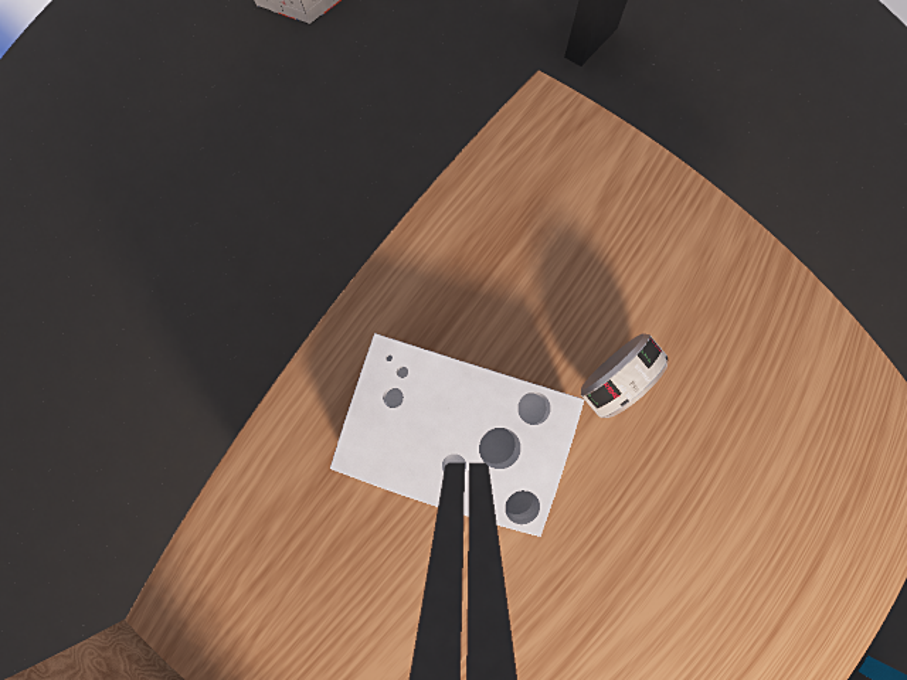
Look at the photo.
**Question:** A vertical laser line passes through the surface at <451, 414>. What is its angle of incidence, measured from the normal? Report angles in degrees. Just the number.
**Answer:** 0

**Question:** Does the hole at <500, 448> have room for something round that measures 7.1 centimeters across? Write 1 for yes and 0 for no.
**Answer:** 0

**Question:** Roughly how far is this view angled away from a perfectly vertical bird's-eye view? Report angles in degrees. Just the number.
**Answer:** 10

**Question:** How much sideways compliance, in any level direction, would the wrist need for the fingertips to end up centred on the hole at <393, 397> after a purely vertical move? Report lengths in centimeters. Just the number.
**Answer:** 6.6

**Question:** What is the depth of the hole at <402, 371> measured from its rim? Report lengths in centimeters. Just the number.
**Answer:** 0.9

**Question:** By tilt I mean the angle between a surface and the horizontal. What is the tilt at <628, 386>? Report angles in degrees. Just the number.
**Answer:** 23

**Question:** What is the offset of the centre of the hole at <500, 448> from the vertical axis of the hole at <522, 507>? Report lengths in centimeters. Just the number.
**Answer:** 5.5

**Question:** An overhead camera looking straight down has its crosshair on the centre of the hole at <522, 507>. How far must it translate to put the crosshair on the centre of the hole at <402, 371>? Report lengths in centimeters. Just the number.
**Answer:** 15.5

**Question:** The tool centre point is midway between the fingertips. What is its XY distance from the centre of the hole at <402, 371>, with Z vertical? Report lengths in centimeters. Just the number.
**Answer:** 7.2

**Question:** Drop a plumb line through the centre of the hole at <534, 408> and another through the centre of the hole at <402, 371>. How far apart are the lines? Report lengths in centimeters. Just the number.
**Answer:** 11.6

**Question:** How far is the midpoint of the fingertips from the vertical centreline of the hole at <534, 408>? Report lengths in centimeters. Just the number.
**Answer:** 6.1

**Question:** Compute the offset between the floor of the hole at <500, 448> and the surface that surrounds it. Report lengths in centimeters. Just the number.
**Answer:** 4.4

